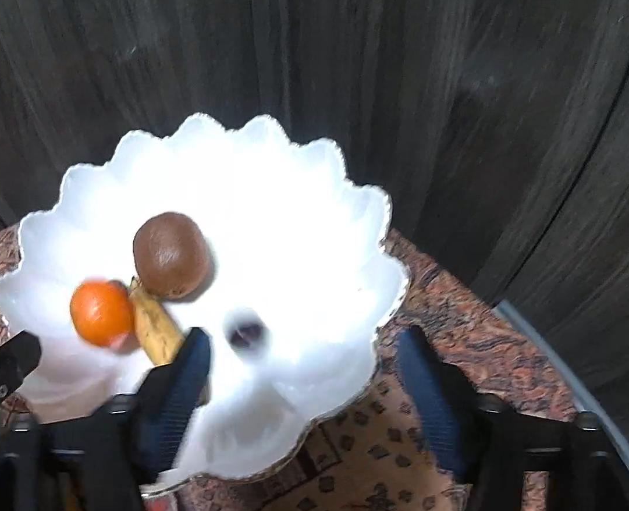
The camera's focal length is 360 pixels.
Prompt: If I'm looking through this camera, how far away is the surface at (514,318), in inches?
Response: I'd estimate 12.1 in.

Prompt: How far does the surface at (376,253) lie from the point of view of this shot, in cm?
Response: That's 22.3 cm.

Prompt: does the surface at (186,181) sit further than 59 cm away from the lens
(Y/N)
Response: N

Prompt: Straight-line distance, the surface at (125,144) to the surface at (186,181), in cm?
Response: Around 6.7 cm.

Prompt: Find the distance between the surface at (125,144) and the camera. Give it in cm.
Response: About 27.5 cm.

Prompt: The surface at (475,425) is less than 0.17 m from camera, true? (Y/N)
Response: Y

